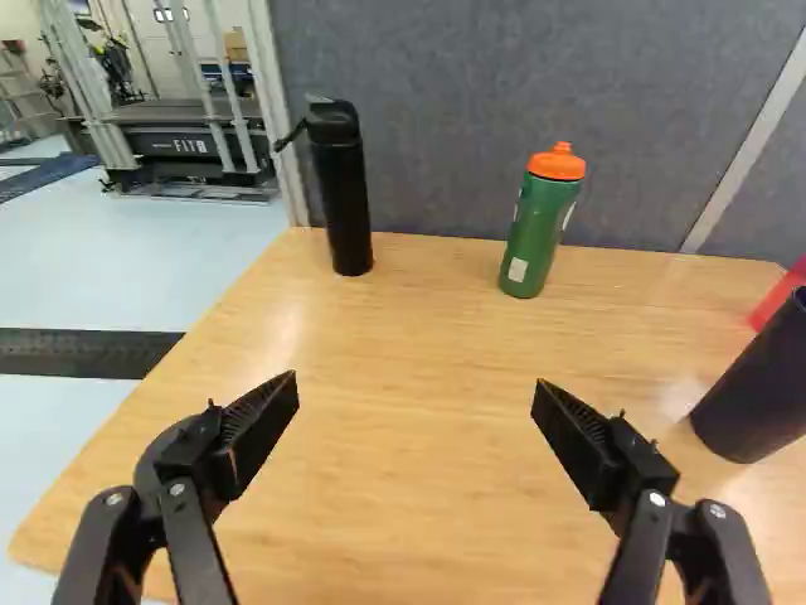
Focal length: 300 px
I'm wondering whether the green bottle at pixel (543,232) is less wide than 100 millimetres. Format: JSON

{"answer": true}

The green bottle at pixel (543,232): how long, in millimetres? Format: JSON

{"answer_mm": 212}

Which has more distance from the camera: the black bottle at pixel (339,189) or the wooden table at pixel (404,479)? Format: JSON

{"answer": "black bottle"}

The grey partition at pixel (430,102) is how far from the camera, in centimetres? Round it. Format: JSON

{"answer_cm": 50}

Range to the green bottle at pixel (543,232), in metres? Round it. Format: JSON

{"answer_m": 0.39}

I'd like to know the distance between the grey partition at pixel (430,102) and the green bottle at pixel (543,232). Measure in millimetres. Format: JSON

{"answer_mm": 305}

